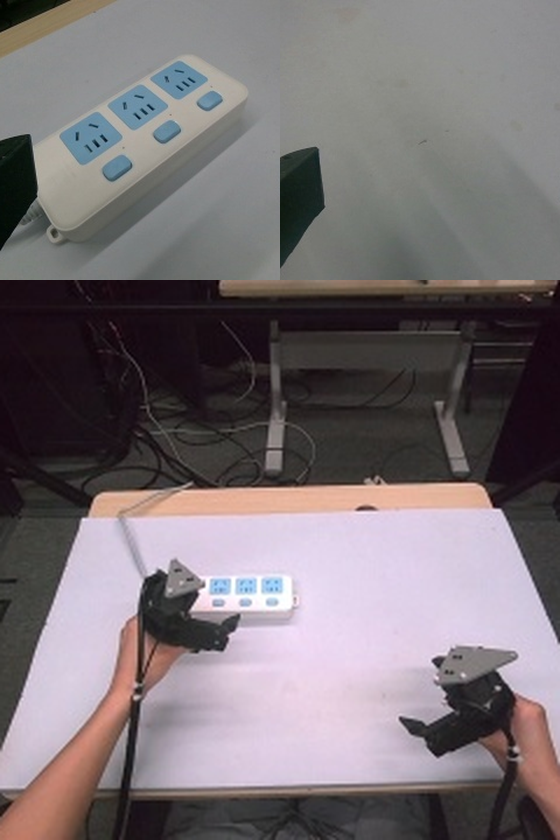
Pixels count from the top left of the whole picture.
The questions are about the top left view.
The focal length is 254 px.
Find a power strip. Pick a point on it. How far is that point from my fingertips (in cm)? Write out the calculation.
Where the fingertips would meet: pixel (161, 157), depth ≈ 11.4 cm
Power strip: pixel (143, 137), depth ≈ 17.2 cm
Ahead = object depth - fingertip depth = 17.2 - 11.4 = 5.8 cm
Right of the fingertips ≈ -0.7 cm
Down from the fingertips ≈ -1.0 cm
Distance = sqrt(ahead^2 + right^2 + down^2) = sqrt(5.8^2 + (-0.7)^2 + (-1.0)^2) = 5.9 cm
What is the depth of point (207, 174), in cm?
18.3
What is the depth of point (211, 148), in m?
0.195
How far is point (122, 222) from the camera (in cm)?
16.9
